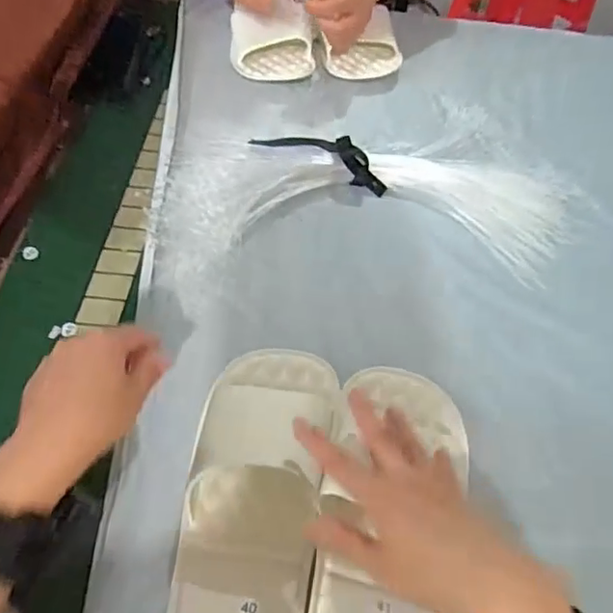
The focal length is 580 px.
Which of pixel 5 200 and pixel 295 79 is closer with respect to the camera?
pixel 5 200

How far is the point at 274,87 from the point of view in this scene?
0.760 m

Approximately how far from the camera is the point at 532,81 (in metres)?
0.865

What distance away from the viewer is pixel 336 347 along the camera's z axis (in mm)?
548

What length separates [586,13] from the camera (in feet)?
6.940

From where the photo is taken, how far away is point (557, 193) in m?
0.691

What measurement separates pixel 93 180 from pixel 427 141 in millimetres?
397

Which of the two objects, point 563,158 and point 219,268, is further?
point 563,158

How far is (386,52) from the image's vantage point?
2.638ft

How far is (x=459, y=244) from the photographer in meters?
0.621

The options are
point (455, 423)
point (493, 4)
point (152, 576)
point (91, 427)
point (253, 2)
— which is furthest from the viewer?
point (493, 4)

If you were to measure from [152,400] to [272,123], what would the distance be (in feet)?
1.276

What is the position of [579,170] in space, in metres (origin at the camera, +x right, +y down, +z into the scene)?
(0.346, -0.173, 0.731)

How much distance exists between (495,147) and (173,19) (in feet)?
1.628

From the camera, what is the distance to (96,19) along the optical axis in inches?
27.94

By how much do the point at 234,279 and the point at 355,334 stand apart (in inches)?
5.10

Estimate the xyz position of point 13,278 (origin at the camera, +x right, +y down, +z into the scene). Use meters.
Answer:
(-0.282, -0.027, 0.556)

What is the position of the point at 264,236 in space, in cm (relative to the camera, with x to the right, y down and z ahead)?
(-4.3, -7.2, 59.4)

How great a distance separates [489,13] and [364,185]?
6.220 feet

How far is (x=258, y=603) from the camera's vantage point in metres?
0.394

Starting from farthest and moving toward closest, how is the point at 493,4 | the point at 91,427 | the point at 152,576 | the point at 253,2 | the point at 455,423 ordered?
the point at 493,4 > the point at 253,2 > the point at 455,423 > the point at 152,576 > the point at 91,427

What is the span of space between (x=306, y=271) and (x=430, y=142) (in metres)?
0.263

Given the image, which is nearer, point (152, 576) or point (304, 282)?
point (152, 576)
